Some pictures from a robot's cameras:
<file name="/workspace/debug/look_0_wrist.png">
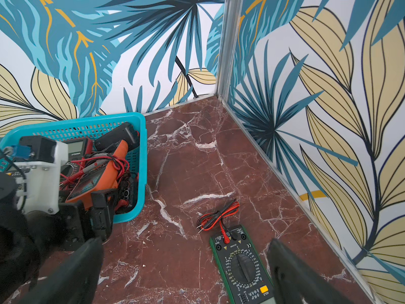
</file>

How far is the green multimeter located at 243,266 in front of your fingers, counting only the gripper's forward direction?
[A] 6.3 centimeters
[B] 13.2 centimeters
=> B
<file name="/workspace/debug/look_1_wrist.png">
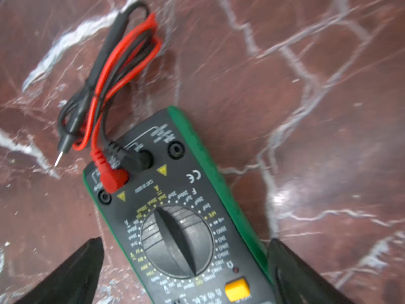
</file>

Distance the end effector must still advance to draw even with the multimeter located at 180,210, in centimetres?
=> 1.0 centimeters
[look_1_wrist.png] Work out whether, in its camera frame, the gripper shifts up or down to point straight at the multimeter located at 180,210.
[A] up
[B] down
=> A
